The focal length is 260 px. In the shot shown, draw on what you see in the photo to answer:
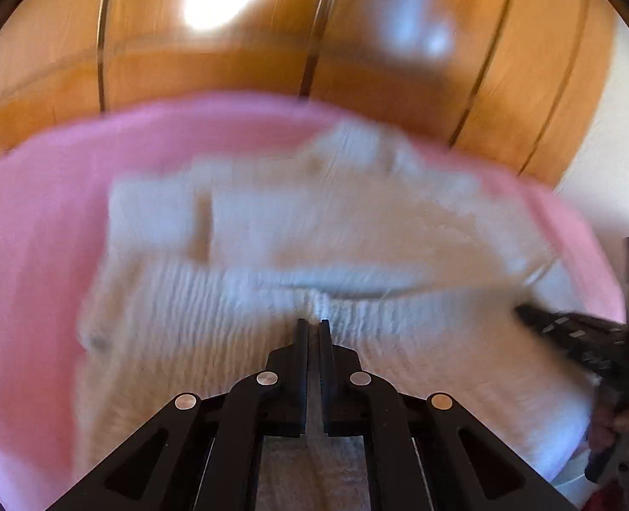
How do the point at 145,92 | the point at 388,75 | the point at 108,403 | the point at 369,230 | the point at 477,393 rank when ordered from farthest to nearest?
the point at 388,75 → the point at 145,92 → the point at 369,230 → the point at 477,393 → the point at 108,403

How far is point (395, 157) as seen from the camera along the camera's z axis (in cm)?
28.8

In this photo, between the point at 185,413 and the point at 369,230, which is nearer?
the point at 185,413

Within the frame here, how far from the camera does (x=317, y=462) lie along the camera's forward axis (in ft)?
0.307

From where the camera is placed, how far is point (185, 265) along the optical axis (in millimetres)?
141

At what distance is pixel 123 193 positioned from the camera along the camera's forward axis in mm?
168

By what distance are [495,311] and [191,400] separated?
221mm

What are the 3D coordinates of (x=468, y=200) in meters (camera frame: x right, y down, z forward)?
(0.191, -0.069, 0.280)

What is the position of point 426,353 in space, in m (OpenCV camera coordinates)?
(0.069, 0.060, 0.143)

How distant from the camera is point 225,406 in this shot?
63 millimetres

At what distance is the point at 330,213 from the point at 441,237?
0.345 ft

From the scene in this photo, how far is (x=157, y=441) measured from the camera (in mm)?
49

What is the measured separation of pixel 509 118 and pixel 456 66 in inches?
10.05

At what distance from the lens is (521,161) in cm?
60.4

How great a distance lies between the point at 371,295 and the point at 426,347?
4.9cm

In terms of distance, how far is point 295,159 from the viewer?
242 millimetres

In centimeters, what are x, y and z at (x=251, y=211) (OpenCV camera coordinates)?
(-4.5, -3.1, 18.2)

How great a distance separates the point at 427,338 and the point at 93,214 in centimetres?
26.6

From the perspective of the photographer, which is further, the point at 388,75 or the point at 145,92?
the point at 388,75

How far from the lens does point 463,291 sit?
0.183m

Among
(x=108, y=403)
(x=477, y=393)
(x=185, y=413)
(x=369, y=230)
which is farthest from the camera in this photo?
(x=369, y=230)

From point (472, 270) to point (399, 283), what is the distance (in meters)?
0.088

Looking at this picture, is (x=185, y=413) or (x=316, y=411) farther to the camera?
(x=316, y=411)
